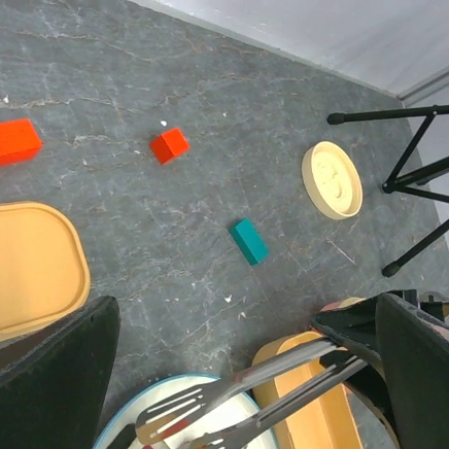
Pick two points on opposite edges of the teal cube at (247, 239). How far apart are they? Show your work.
Actual size ≈ 5.2 cm
Edge pixels: (237, 222), (261, 261)
Apparent size = √((261 − 237)² + (261 − 222)²) = 46 px
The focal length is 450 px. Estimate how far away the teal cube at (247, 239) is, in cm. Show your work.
Depth = focal length × actual size / apparent size = 450 × 5.2 / 46 = 50.9 cm
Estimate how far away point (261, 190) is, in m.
0.563
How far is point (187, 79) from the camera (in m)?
0.528
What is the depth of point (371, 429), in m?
0.580
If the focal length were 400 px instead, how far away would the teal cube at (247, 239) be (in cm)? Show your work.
Depth = focal length × actual size / apparent size = 400 × 5.2 / 46 = 45.2 cm
